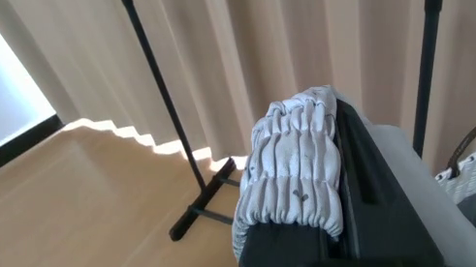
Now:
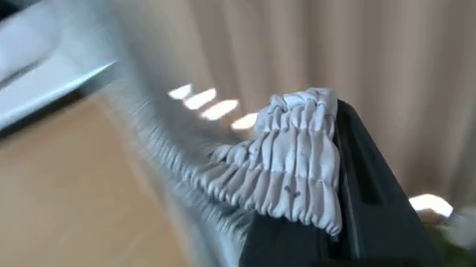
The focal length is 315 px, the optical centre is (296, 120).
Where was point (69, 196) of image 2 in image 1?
[4, 265]
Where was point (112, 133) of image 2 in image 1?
[55, 185]
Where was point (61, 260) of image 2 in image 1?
out of view
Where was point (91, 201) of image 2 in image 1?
[33, 265]
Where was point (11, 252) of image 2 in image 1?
out of view
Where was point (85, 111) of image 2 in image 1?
[21, 168]
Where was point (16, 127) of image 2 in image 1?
out of view
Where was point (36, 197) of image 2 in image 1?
out of view
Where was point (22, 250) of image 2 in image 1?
out of view
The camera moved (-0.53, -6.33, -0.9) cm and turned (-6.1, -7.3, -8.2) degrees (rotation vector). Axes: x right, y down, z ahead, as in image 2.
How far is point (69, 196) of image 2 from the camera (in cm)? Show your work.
Match in image 1: (4, 265)
Lens distortion: small
Without the rotation = (4, 265) rotated by (6.1, 7.3, 8.2) degrees = (66, 180)
Shift in y = 180 − 196 = -16 px
Pixels from centre = 180 − 120 = 60 px
Depth = (focal length × move down − pixels from centre × move ahead) / shift = (315 × (-6.33) − 60 × (-0.9)) / (-16) = (-1993.95 − (-54)) / (-16) = -1939.95 / (-16) = 121.2 cm
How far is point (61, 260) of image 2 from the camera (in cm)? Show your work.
Match in image 1: out of view, so can't triangulate
Estimated depth ≈ 102.9 cm
